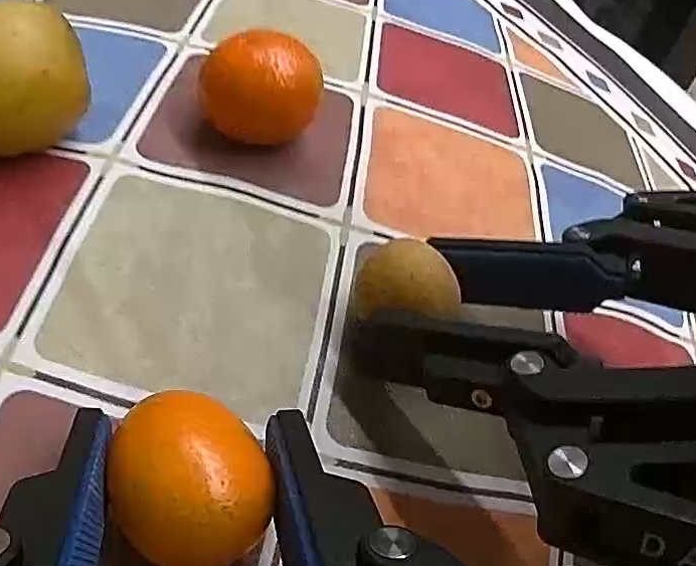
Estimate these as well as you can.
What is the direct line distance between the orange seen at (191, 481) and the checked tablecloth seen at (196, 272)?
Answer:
Approx. 79 millimeters.
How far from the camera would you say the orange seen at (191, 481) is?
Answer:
Approx. 95 millimeters.
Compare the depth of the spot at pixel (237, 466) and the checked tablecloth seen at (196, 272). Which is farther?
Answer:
The checked tablecloth seen at (196, 272).
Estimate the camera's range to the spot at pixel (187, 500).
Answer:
Approx. 94 millimeters.
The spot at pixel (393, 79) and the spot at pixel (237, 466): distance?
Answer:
Approx. 197 millimeters.
